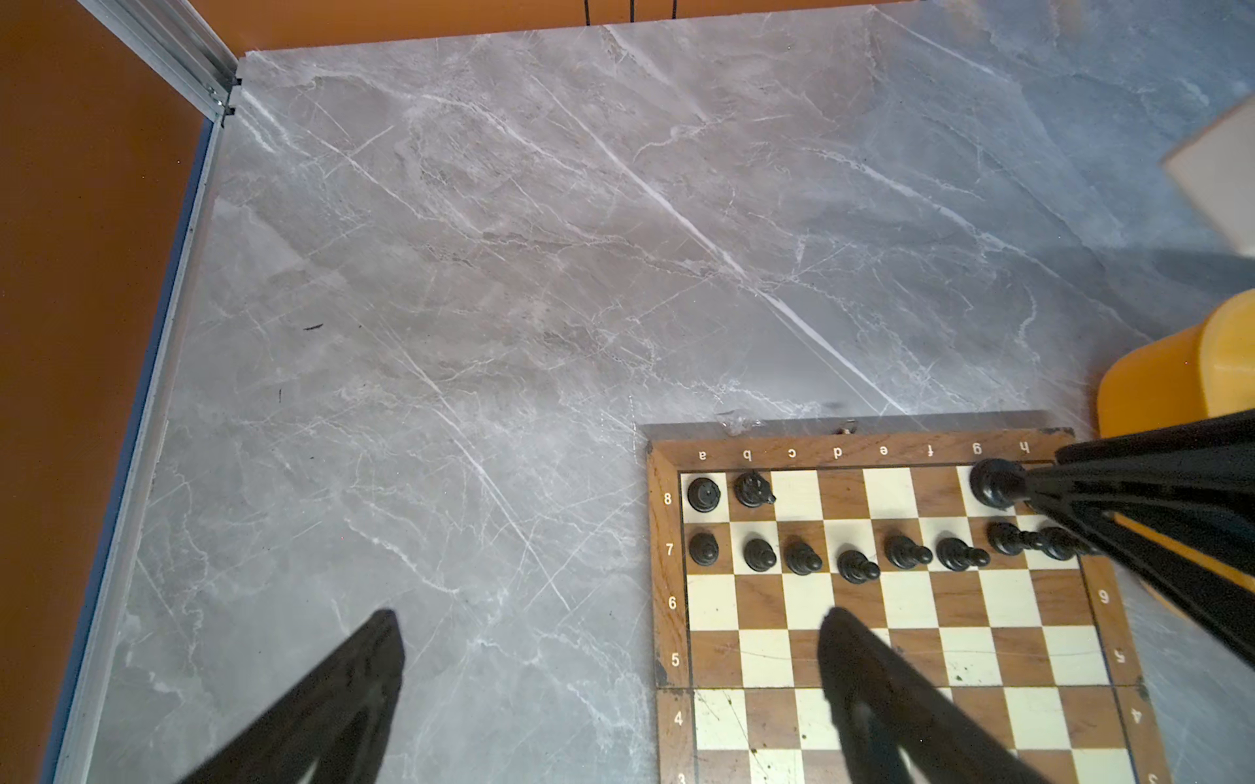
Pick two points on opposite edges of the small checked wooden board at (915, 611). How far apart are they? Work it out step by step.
Physical size: about 23.9 cm
Endpoints: (654, 618), (1121, 606)
Apparent size = sqrt((1121 - 654)^2 + (618 - 606)^2) = 467 px
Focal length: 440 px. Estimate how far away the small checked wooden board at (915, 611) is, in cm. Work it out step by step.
Depth = focal length * physical size / apparent size = 440 * 23.9 / 467 = 22.5 cm
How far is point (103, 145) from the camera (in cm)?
33.2
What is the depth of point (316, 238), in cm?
32.5
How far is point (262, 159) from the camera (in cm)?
34.5
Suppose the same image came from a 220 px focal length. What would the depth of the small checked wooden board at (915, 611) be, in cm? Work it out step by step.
Depth = focal length * physical size / apparent size = 220 * 23.9 / 467 = 11.3 cm
